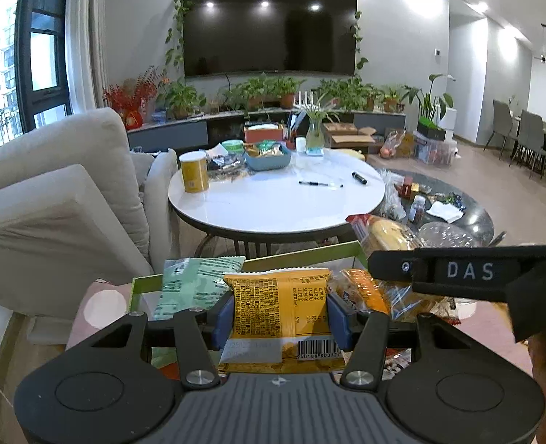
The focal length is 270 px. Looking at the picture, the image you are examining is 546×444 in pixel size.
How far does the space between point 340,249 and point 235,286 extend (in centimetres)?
20.6

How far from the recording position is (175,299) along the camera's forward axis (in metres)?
0.211

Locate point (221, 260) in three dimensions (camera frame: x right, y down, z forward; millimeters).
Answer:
(-50, 37, 259)

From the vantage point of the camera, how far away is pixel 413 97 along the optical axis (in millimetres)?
2434

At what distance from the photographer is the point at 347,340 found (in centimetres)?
9.7

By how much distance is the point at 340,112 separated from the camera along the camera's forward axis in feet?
7.587

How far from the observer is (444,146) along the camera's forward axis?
2239 mm

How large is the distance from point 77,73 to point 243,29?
137.9 cm

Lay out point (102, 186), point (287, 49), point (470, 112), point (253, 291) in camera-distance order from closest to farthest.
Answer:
point (253, 291)
point (102, 186)
point (287, 49)
point (470, 112)

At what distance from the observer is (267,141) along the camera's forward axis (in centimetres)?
107.7

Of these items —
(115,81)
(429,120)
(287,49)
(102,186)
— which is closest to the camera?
(102,186)

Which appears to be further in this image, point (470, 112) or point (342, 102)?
point (470, 112)

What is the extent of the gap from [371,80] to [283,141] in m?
1.893

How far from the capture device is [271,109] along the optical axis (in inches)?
86.63

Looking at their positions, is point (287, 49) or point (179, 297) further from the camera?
point (287, 49)

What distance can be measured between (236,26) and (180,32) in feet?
1.535

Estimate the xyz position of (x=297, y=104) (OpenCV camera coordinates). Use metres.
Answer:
(0.218, -1.066, 2.302)

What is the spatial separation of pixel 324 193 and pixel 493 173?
3.010 meters

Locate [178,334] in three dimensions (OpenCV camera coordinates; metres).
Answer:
(-0.032, 0.037, 0.082)

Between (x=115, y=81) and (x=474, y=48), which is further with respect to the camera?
(x=474, y=48)

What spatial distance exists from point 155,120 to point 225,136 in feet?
2.033

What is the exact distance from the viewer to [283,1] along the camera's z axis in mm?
1792

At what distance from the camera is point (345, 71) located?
2.271 meters
